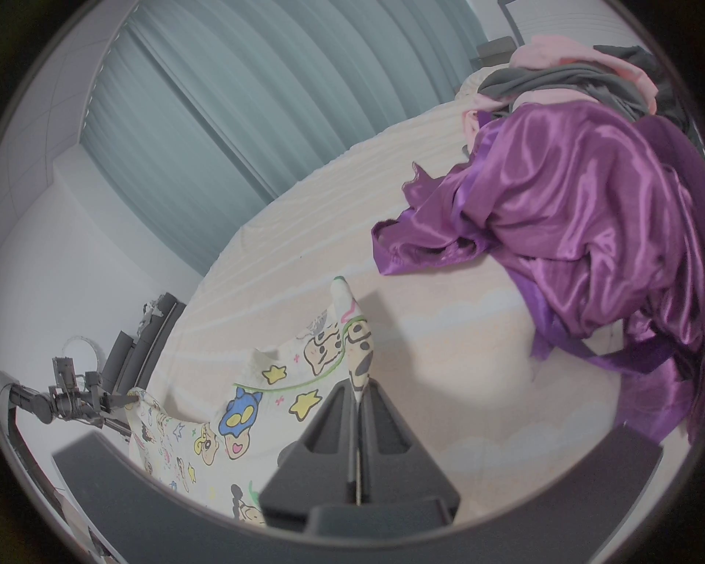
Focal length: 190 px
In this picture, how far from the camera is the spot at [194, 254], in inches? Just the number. 69.3
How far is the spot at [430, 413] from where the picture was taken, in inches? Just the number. 3.2
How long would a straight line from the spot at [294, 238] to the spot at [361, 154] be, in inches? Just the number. 16.5
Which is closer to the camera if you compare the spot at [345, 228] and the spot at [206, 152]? spot at [345, 228]
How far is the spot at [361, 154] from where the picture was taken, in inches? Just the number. 22.1
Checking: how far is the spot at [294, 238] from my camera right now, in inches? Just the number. 14.2
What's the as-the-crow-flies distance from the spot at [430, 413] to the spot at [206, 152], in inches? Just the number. 69.7
